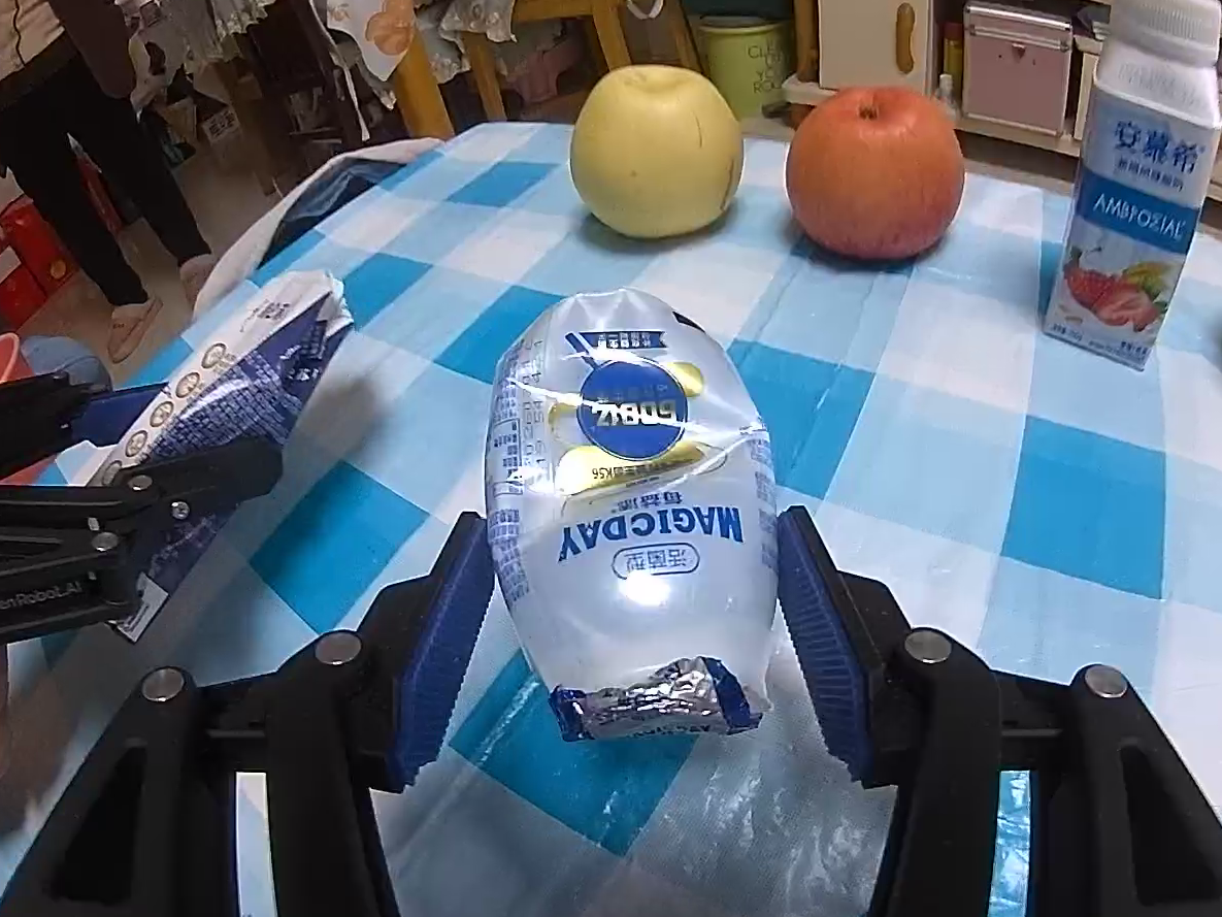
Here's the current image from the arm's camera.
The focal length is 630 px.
Is the yellow apple at (656, 150) more than 1.8 in in width?
yes

So which is further, the yellow apple at (656, 150) or the upright yogurt bottle?
yellow apple

Guess how far the carton is from the lens. In inches, please. Round it. Leave out the unit.
6

Distance of the red apple at (876, 170) from the lens in inches? Round it. Leave out the unit.
9

